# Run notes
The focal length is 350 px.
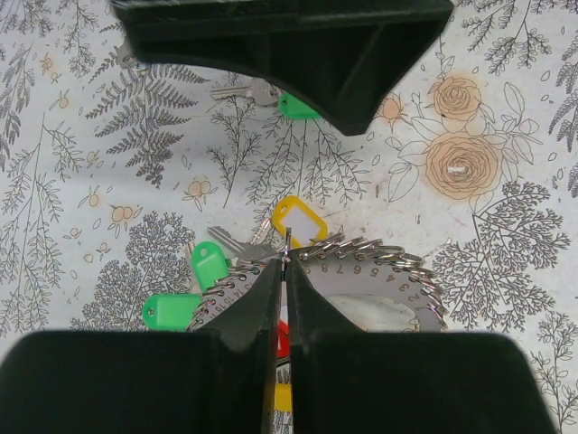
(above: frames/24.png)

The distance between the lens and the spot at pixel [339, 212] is 8.3 in.
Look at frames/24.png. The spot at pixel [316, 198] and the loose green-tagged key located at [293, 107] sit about 2.4 in from each other.
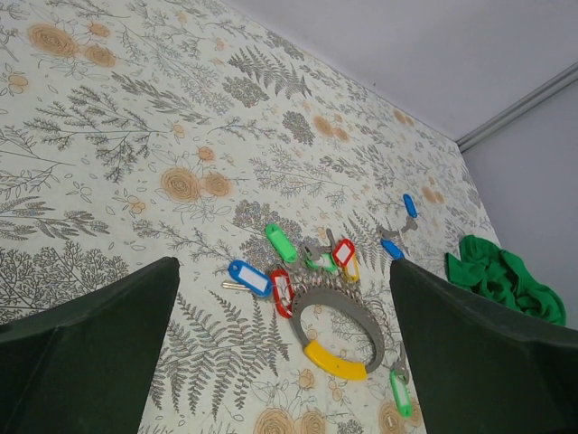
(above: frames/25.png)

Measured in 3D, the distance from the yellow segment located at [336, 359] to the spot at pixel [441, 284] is 10.5 in.
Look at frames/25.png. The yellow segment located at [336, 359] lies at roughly 13.9 in from the camera.
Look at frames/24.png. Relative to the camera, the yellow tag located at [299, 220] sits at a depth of 8.0 in.
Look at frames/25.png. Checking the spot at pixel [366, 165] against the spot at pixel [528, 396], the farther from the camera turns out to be the spot at pixel [366, 165].
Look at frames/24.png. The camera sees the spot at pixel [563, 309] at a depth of 6.9 in.
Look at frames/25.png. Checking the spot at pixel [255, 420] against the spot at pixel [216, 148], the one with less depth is the spot at pixel [255, 420].
